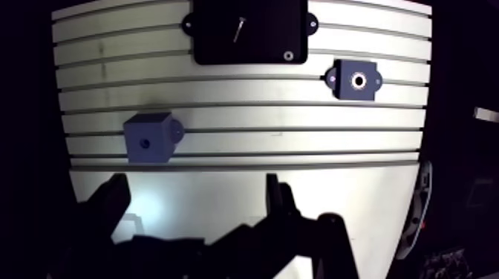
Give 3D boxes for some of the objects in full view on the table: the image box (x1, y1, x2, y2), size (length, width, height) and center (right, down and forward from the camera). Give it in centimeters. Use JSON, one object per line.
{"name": "gray block with hole", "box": [324, 59, 382, 101], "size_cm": [11.4, 7.3, 2.5], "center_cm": [19.9, -11.3, 50.3]}

